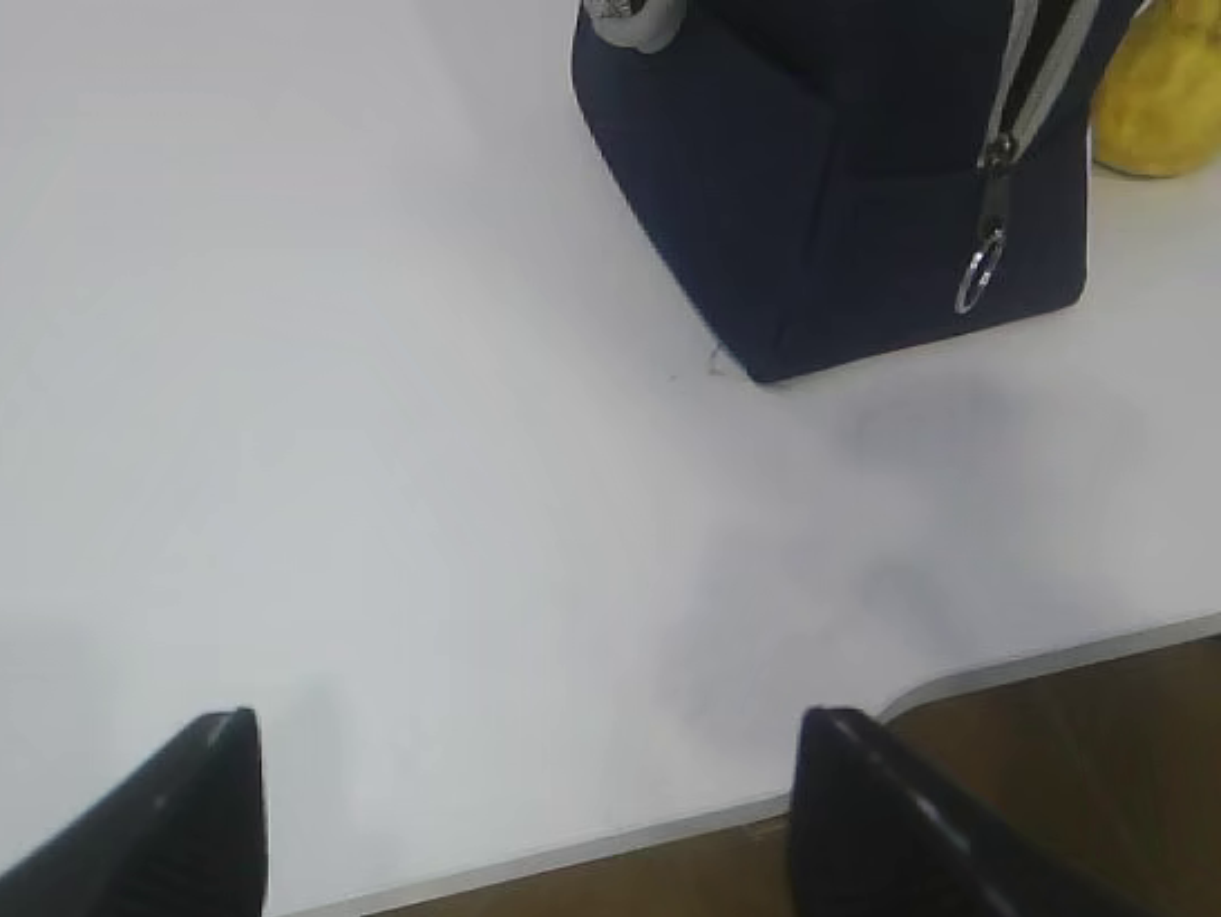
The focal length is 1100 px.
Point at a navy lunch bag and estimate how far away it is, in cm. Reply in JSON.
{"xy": [841, 182], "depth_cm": 34.8}
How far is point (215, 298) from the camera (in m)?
0.498
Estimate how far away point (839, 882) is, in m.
0.103
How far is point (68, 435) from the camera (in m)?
0.457
